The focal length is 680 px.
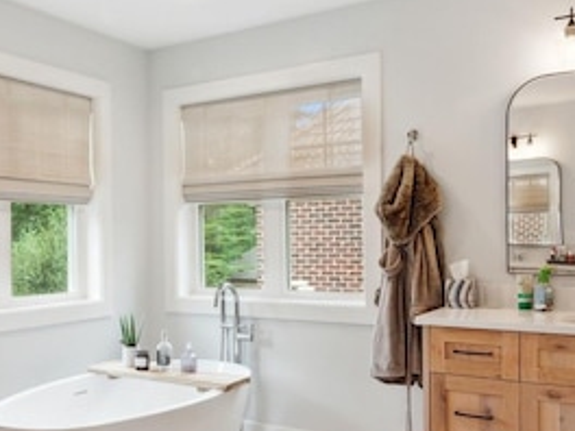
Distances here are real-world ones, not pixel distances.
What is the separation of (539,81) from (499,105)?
20 cm

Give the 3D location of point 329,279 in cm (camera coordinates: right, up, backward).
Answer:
(23, -38, -404)

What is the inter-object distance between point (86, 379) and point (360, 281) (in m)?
1.62

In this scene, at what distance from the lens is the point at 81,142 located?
3971 millimetres

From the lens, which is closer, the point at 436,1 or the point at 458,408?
the point at 458,408

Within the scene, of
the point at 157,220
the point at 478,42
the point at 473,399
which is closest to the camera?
the point at 473,399

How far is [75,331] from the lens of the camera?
12.6 feet

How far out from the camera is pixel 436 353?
9.81ft

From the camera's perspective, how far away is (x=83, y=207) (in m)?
4.12

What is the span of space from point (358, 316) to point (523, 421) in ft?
3.67

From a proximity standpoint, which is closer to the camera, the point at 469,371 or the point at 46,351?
the point at 469,371

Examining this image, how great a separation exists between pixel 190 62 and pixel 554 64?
2.11m

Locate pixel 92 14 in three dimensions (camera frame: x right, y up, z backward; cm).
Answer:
(-110, 112, -373)

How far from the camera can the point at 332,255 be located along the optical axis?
159 inches

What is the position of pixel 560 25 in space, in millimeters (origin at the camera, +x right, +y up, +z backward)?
(1237, 874, -3333)

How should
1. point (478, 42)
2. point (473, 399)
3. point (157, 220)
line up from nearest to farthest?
point (473, 399) → point (478, 42) → point (157, 220)

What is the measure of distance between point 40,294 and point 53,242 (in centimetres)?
33

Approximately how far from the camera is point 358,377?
376 cm

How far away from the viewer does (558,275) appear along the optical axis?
3285mm

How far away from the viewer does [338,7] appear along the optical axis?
384 centimetres

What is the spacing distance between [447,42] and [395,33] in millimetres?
284

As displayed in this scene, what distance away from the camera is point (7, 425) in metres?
2.52

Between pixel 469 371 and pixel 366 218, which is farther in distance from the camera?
pixel 366 218
